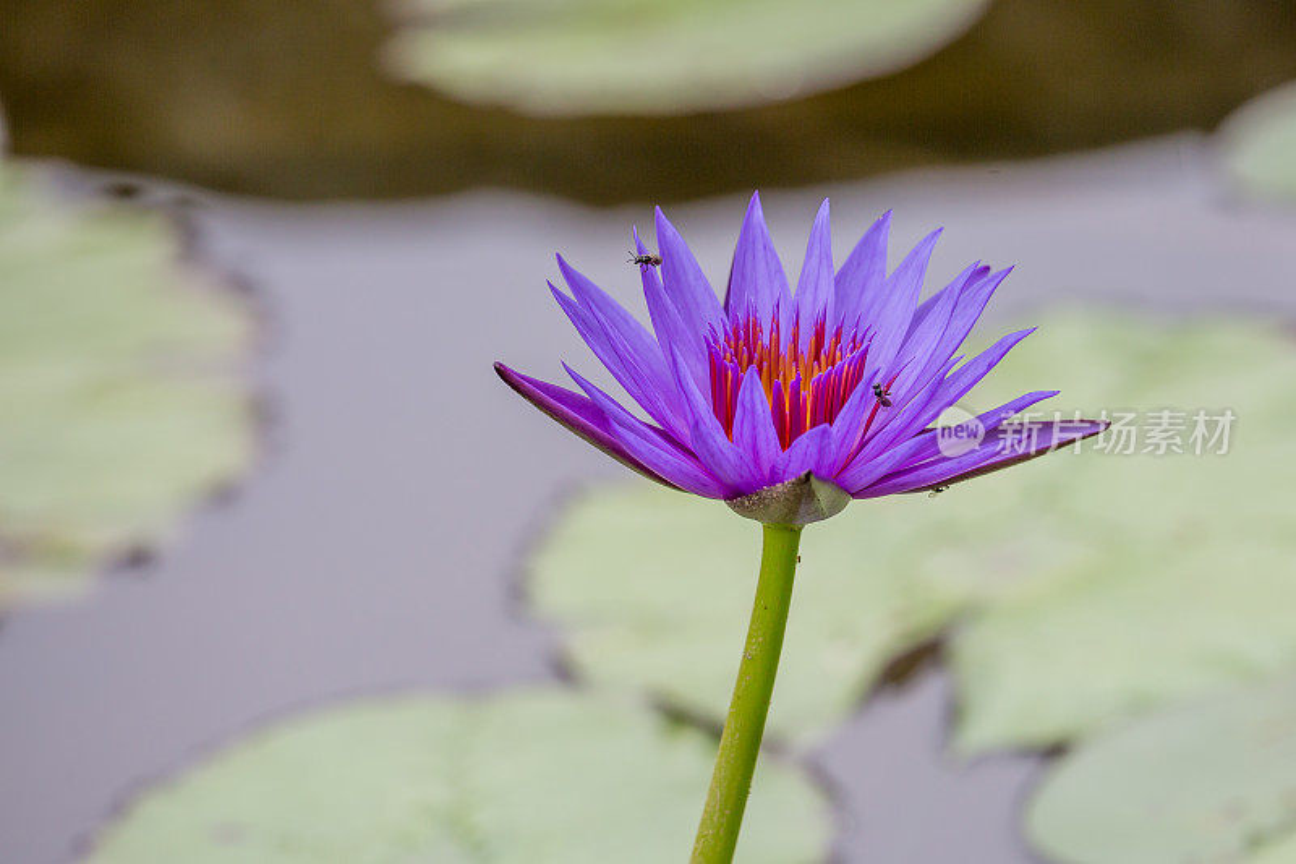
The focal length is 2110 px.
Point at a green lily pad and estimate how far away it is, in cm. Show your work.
Position in the image: (459, 791)
Edge pixels: (102, 837), (809, 785)
Size in the image = √((809 − 102)² + (837 − 785)²) = 709 px
Physical size ≈ 21.3 cm
Depth = focal length × physical size ÷ size in the image = 2110 × 21.3 ÷ 709 = 63.4 cm
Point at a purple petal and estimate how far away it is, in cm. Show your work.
Position in the image: (989, 456)
Edge pixels: (856, 495), (1105, 423)
Size in the image = √((1105 − 856)² + (495 − 423)²) = 259 px
Physical size ≈ 5.4 cm
Depth = focal length × physical size ÷ size in the image = 2110 × 5.4 ÷ 259 = 44.0 cm
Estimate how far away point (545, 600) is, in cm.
73.9
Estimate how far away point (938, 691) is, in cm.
67.6
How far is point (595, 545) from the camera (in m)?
0.766
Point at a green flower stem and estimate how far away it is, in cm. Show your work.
Position in the image: (750, 701)
Edge pixels: (711, 863), (786, 526)
Size in the image = √((786 − 711)² + (863 − 526)²) = 345 px
Physical size ≈ 7.3 cm
Depth = focal length × physical size ÷ size in the image = 2110 × 7.3 ÷ 345 = 44.6 cm
